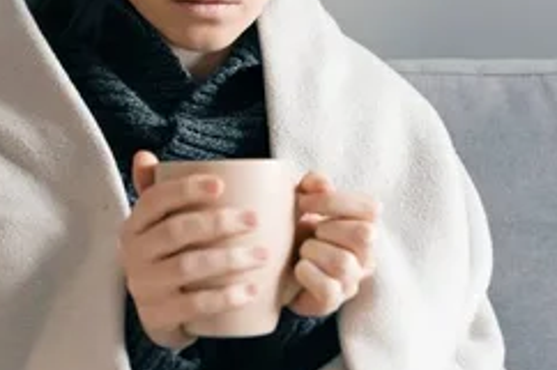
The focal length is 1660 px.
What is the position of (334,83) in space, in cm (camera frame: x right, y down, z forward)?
(4, -8, 132)

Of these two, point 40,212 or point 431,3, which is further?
point 431,3

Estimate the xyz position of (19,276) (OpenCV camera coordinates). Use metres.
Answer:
(-0.19, 0.07, 1.21)

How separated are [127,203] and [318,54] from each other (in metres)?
0.21

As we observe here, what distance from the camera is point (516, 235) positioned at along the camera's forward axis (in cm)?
147

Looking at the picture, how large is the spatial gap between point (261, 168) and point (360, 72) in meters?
0.35

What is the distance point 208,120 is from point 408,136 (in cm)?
17

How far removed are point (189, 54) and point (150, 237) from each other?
0.29 m

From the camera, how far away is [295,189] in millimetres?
1107

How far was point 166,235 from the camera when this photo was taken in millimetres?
1036

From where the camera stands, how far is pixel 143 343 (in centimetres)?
119

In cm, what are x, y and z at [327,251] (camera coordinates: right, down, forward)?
(3, 4, 109)

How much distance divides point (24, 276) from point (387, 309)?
27 centimetres

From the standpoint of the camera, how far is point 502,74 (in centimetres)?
157

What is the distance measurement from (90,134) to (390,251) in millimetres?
237

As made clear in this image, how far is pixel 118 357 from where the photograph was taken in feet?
3.80

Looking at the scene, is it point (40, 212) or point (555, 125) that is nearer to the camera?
point (40, 212)

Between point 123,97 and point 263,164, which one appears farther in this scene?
point 123,97

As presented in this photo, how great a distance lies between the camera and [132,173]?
1.23 metres

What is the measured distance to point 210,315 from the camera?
1044mm

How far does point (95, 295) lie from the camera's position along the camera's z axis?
119 cm

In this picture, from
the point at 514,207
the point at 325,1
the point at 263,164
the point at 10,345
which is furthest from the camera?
the point at 325,1

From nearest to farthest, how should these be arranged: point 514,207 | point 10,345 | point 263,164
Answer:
1. point 263,164
2. point 10,345
3. point 514,207
